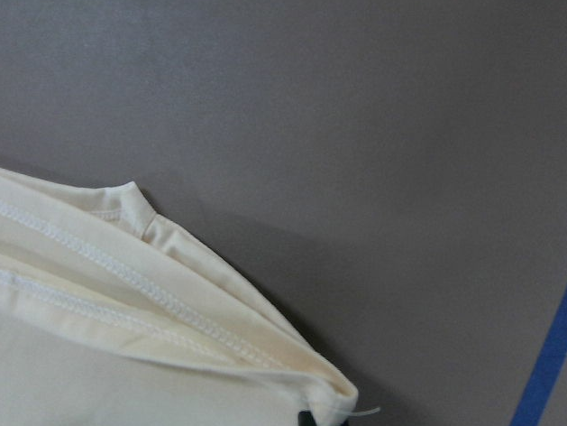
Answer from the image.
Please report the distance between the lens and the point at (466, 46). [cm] Approximately 18.5 cm.
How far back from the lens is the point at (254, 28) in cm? Approximately 20.0 cm.
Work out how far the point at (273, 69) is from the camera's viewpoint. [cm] Approximately 19.8 cm.
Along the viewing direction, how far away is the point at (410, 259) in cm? Approximately 18.6 cm.
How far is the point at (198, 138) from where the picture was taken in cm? Approximately 20.3 cm.
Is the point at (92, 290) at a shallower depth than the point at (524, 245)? No.
